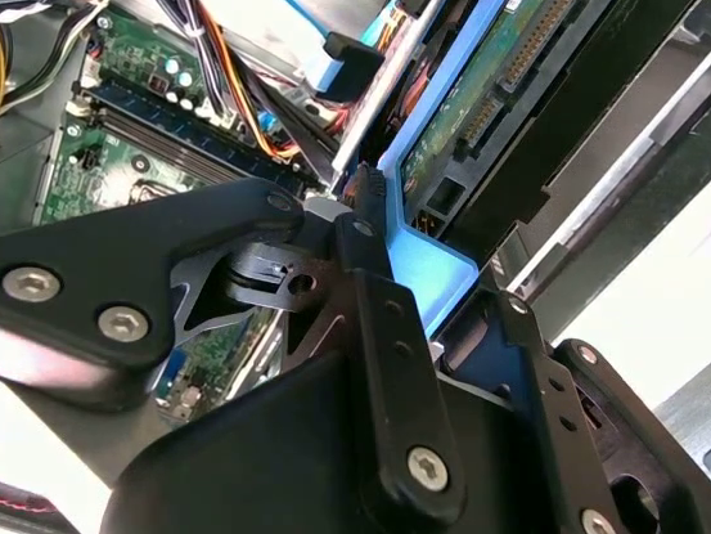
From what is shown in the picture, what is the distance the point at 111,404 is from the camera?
2.60 inches

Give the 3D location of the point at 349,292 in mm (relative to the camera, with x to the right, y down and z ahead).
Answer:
(-1, 5, 92)

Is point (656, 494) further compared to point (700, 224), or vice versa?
point (700, 224)

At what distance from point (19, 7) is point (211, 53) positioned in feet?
0.260

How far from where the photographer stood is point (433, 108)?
0.143 metres

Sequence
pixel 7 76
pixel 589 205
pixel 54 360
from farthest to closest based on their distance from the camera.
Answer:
pixel 7 76
pixel 589 205
pixel 54 360

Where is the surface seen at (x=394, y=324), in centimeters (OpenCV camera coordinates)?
(0.6, 1.0, 8.4)

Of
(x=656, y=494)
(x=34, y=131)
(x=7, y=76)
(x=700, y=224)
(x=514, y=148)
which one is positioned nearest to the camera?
(x=656, y=494)

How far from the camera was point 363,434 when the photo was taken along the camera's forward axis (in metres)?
0.068

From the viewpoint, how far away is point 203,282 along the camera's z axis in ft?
0.311

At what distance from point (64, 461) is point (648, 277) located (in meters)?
0.408

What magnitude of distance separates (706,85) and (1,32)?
1.068 feet

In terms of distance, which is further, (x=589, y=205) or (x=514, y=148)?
(x=589, y=205)

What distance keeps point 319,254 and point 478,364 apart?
43 mm

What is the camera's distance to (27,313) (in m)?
0.062

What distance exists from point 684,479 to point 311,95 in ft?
0.768

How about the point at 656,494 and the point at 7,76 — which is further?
the point at 7,76

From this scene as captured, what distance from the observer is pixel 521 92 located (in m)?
0.127

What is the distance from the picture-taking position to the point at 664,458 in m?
0.091

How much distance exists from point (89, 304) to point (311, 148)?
20.0 centimetres

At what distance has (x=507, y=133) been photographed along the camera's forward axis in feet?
0.432

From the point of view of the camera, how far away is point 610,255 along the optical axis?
172 millimetres

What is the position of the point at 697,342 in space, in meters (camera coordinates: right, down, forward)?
(0.283, 0.063, 0.409)
